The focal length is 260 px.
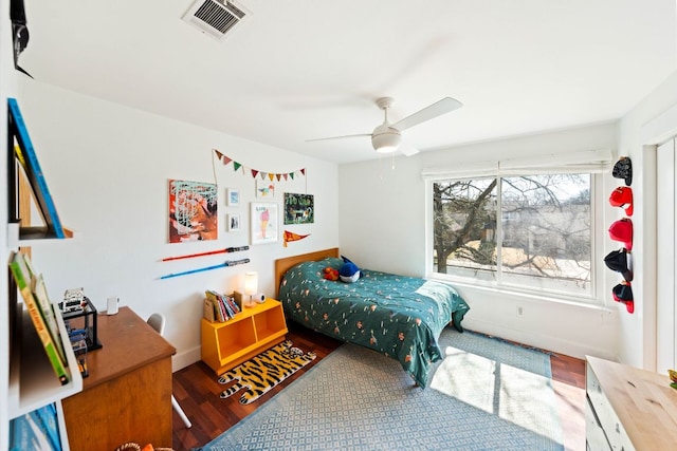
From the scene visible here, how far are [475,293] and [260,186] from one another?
9.49ft

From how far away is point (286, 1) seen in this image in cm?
110

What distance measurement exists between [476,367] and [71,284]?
3393 millimetres

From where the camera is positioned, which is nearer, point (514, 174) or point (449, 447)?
point (449, 447)

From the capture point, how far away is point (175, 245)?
2.35m

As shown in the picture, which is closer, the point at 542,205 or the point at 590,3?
the point at 590,3

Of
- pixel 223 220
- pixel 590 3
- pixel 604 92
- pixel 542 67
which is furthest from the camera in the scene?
pixel 223 220

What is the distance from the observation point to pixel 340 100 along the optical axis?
77.2 inches

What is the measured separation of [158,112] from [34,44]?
2.82 feet

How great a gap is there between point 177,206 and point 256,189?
34.4 inches

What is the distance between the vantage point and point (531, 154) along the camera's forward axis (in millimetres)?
2811

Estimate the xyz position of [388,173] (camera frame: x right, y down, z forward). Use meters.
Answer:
(0.74, -0.76, 3.79)

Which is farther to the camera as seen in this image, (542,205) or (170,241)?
(542,205)

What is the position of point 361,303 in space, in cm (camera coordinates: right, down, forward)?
(23, 78, 258)

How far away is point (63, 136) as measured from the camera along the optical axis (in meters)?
1.80

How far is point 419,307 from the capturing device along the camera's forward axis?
245 centimetres

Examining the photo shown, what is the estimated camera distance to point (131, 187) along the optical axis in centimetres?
209

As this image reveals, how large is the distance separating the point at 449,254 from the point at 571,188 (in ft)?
4.77

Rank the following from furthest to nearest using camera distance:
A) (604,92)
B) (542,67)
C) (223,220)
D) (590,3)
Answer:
(223,220) > (604,92) > (542,67) > (590,3)

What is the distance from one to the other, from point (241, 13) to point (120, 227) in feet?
6.05

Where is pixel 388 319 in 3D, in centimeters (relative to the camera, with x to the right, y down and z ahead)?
(45, 85, 233)

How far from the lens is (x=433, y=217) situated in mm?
3555

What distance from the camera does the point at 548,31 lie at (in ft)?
4.10
